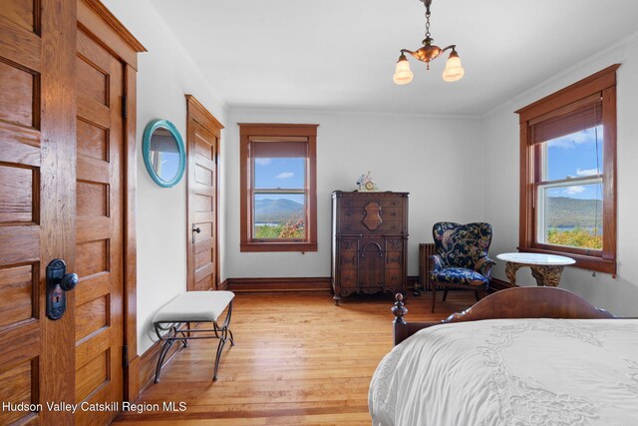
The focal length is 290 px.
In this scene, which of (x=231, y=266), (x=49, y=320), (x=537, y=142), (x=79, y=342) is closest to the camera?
(x=49, y=320)

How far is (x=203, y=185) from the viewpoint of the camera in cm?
317

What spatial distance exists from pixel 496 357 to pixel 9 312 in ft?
4.94

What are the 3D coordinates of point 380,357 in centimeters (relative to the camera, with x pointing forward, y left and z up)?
(236, -50, -118)

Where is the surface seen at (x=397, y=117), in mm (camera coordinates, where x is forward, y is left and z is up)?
(4395, -1185, 1449)

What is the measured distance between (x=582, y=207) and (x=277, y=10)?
3496 millimetres

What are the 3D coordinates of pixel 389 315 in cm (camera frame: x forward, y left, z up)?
(330, -80, -117)

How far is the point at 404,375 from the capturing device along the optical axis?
116 centimetres

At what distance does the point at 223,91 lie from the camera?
3570 mm

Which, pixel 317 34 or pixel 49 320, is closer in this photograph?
pixel 49 320

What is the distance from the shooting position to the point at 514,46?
2572 mm

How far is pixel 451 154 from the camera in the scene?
445 cm

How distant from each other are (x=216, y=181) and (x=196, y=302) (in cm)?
185

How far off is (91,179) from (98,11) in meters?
0.86

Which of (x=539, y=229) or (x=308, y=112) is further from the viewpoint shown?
(x=308, y=112)

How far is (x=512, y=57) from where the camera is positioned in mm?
2773

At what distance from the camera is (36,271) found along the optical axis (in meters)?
0.93

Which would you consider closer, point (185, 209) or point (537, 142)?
point (185, 209)

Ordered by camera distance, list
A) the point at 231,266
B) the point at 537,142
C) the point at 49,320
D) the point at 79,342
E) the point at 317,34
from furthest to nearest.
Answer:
the point at 231,266 → the point at 537,142 → the point at 317,34 → the point at 79,342 → the point at 49,320

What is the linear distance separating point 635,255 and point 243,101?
438cm

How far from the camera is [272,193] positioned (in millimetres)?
4332

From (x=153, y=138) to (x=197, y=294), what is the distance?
50.5 inches

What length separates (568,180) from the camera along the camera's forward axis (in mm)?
3150
